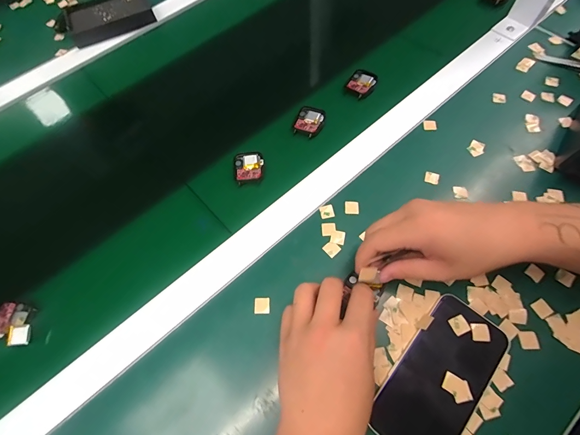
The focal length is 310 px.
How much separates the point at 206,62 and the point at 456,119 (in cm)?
80.6

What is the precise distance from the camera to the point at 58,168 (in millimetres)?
874

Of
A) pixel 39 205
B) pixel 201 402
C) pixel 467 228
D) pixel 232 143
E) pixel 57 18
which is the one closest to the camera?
pixel 467 228

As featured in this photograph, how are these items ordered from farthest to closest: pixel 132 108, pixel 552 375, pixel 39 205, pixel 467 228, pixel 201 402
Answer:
pixel 132 108
pixel 39 205
pixel 201 402
pixel 552 375
pixel 467 228

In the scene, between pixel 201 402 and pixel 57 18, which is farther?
pixel 57 18

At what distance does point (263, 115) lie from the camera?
3.565 feet

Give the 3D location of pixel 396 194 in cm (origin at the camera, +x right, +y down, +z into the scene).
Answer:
(12.6, -2.7, 36.6)

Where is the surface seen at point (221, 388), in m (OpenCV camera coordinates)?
(-0.096, 0.238, 0.430)

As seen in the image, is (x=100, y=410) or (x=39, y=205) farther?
(x=39, y=205)

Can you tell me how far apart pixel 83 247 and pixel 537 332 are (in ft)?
3.40

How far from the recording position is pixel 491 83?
1.421 ft

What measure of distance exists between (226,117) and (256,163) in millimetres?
761

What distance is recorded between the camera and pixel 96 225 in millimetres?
941

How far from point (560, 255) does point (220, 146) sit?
1027mm

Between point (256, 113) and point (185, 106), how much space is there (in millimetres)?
239

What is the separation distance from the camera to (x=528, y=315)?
30.3cm

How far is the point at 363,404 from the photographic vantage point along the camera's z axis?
0.23 meters

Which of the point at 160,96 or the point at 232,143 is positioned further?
the point at 232,143

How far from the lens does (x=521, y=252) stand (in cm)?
25.5

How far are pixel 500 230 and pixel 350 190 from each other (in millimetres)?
157

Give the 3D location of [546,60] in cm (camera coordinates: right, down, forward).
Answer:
(37.3, -22.9, 44.8)

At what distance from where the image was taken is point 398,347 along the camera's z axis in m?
0.30

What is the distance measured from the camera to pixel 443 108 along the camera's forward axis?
0.42 meters
